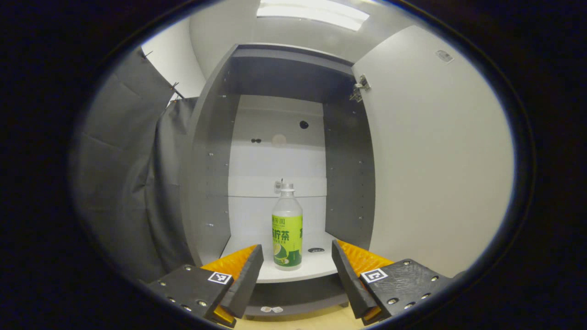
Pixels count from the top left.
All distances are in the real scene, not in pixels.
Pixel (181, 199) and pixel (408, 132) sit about 39.0cm from each other.
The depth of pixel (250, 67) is 33.9cm.
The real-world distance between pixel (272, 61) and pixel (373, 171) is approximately 42.9cm.
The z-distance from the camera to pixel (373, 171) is 29.5cm.
